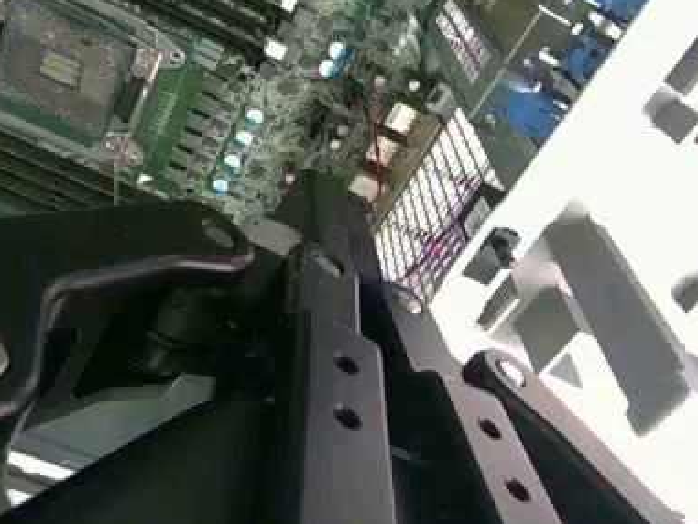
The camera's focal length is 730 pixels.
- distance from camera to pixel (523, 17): 23.2 cm
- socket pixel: (66, 61)
